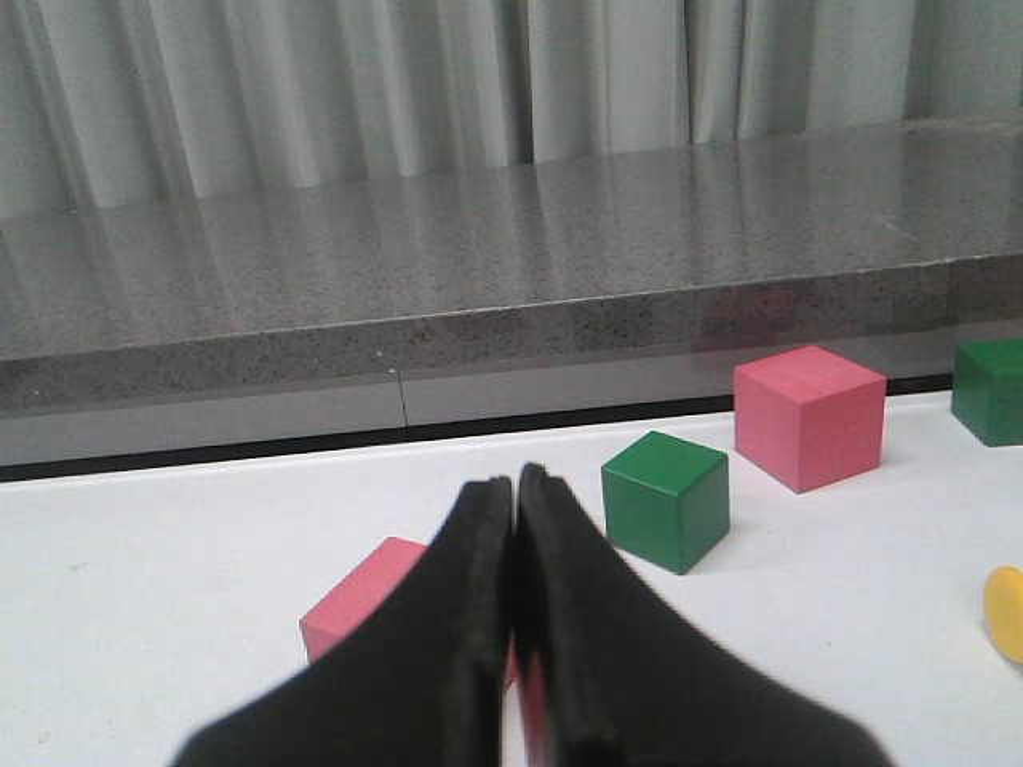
[request] Which side border of the image, left or right, has more space between it and the pink cube at (x=808, y=403)?
[reply] Left
[request] Suppose a half-photo thumbnail must exclude the green cube at (x=665, y=483). Which half, right or left, should it show?
[reply] Left
